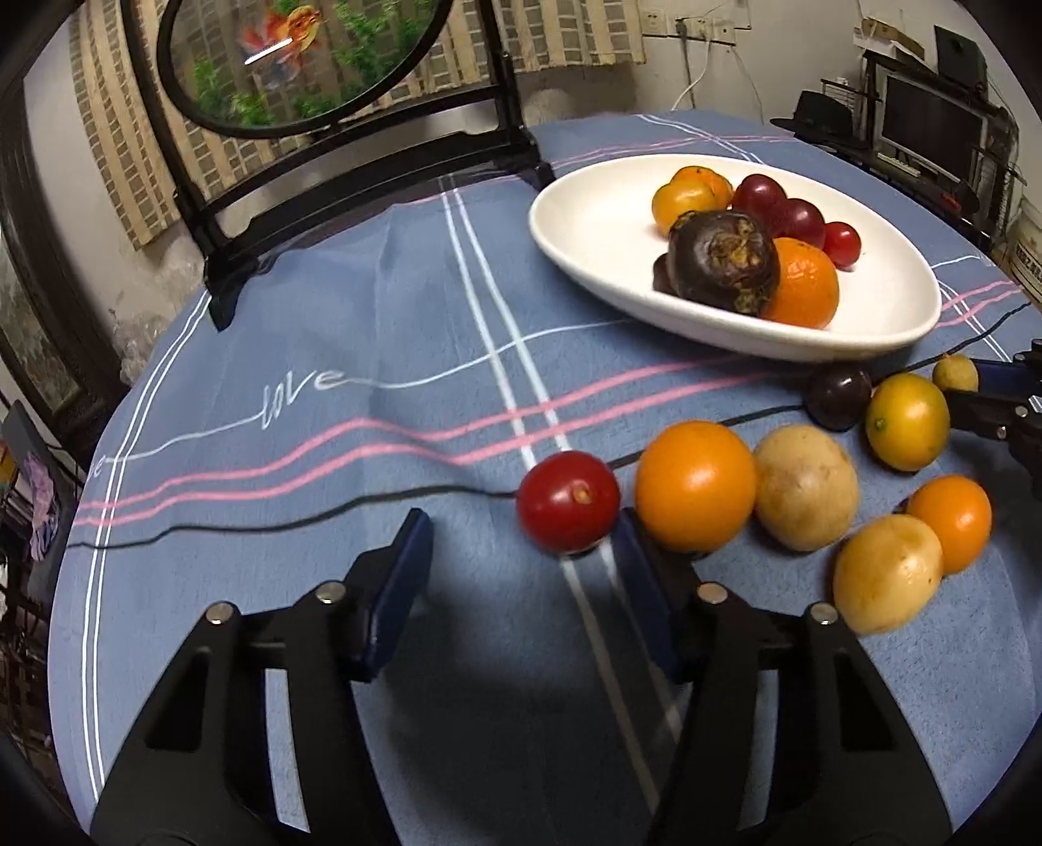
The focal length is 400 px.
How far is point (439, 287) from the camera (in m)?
0.227
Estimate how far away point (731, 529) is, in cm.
9.0
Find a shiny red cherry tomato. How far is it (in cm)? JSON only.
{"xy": [568, 501], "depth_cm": 10.2}
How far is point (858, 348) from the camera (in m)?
0.103
